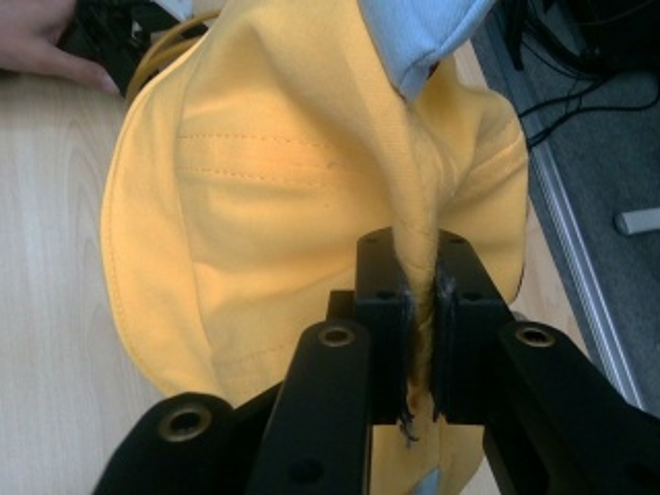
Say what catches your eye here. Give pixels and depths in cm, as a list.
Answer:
- yellow hat (269, 176): 12.8 cm

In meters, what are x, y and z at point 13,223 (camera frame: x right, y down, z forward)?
(-0.267, -0.020, 0.399)

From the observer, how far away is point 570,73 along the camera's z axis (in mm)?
1506

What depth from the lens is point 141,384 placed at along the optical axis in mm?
384

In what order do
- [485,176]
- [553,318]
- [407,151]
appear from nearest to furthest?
1. [407,151]
2. [485,176]
3. [553,318]

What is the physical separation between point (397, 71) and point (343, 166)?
42 millimetres

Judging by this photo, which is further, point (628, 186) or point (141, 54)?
point (628, 186)

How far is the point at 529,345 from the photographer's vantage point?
0.068 m

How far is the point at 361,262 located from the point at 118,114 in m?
0.434

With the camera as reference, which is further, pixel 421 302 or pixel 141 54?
pixel 141 54

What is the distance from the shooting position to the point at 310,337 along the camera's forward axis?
73 mm

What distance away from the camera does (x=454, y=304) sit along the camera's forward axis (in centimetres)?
7.8

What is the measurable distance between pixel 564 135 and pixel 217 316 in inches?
61.05

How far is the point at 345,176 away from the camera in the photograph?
0.404 feet

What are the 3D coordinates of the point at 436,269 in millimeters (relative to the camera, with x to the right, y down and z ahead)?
(22, 4, 91)

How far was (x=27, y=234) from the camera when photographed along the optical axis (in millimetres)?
399

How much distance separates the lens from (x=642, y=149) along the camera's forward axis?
1488 mm

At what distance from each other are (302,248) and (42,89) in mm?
428
